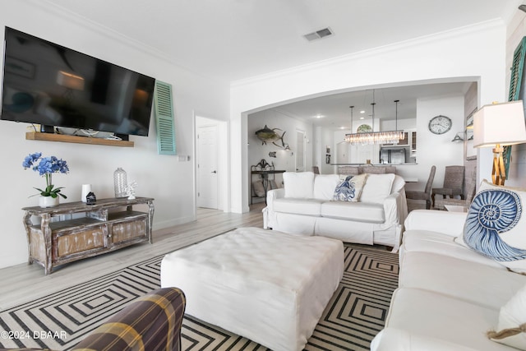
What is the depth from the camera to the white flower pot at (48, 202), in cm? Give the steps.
Edge pixels: (39, 202), (59, 202)
True size across the view ≈ 20.1 cm
Size in the image = 59 − 39 = 20 px
Focal length ≈ 250 px
Depth = focal length × true size / size in the image = 250 × 20.1 / 20 = 251.2 cm
